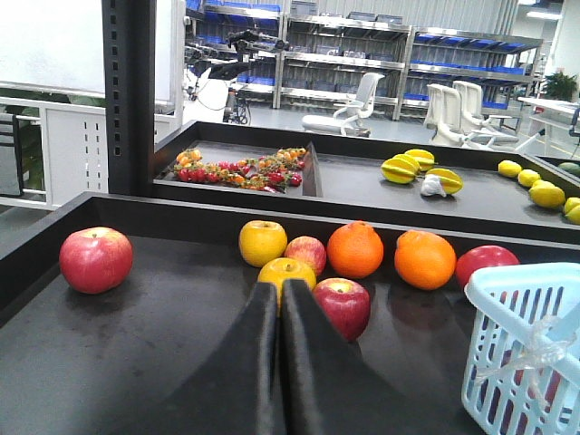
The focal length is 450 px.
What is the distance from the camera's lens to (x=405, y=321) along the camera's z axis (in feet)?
2.153

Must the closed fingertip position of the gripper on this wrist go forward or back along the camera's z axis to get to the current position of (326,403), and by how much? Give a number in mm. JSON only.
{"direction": "back", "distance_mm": 55}

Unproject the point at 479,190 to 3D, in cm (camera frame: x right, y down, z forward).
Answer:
(59.4, -2.6, 133.3)

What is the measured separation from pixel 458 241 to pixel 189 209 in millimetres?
484

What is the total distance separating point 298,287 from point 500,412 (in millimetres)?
425

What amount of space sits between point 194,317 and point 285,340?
542 mm

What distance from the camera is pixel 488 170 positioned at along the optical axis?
5.107 ft

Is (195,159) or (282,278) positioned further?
(195,159)

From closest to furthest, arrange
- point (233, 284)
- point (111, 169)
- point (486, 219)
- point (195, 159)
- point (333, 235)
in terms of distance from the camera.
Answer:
point (233, 284), point (333, 235), point (111, 169), point (486, 219), point (195, 159)

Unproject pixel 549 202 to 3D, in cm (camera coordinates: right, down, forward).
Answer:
(72.6, 0.8, 121.1)

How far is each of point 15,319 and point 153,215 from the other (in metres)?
0.301

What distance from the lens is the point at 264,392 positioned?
0.068 meters

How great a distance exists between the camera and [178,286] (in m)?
0.677

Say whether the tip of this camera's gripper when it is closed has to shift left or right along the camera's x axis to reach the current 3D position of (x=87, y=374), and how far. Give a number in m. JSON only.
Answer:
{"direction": "left", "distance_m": 0.207}

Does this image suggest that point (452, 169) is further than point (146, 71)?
Yes

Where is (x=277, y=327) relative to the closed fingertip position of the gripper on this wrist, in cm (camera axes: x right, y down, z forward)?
(-0.1, -0.3, -2.5)

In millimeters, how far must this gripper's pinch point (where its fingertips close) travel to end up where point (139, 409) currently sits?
400

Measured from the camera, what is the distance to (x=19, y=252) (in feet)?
1.980

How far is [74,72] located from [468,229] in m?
1.438

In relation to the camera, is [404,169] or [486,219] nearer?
[486,219]

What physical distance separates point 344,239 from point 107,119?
1.573ft

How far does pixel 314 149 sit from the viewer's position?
157.3cm

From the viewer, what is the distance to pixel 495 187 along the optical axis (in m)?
1.379

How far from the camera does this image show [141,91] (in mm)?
813

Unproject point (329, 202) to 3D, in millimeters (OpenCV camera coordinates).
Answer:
(102, 6, 907)

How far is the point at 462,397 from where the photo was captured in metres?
0.488

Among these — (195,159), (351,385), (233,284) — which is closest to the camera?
(351,385)
